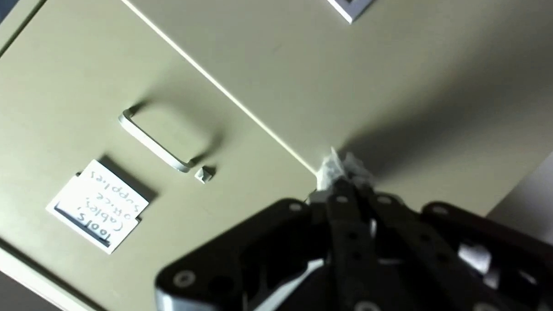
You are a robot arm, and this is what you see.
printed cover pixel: not in this picture
camera distance difference the paper label at [98, 207] vs the spot at pixel [392, 26]: 23.3 centimeters
